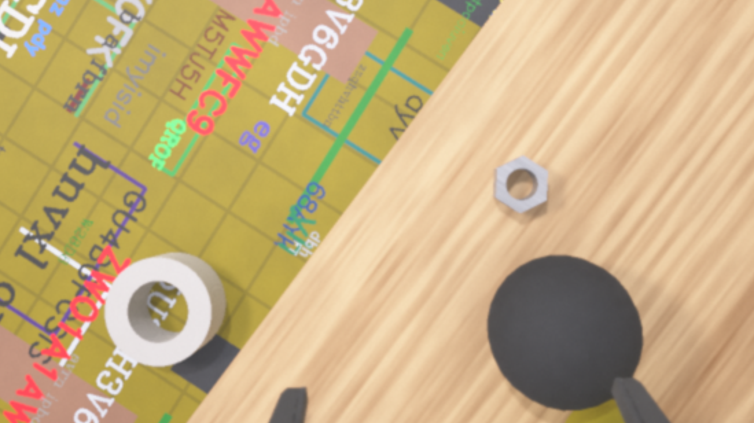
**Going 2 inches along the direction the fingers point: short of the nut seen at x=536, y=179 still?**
yes

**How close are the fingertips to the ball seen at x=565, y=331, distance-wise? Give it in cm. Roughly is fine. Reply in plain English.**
From the fingertips, the distance to the ball seen at x=565, y=331 comes to 10 centimetres.

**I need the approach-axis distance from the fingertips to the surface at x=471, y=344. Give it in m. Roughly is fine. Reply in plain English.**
The remaining forward travel before the fingers are even with the surface at x=471, y=344 is 0.11 metres.

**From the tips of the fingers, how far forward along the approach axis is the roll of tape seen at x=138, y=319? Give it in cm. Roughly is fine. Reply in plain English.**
Only counting the approach direction, the roll of tape seen at x=138, y=319 is forward of the fingertip plane by 12 centimetres.

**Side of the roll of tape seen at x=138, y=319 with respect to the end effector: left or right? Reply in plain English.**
Compared with the jaws, the roll of tape seen at x=138, y=319 is off to the left.

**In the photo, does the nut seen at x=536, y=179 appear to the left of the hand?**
no

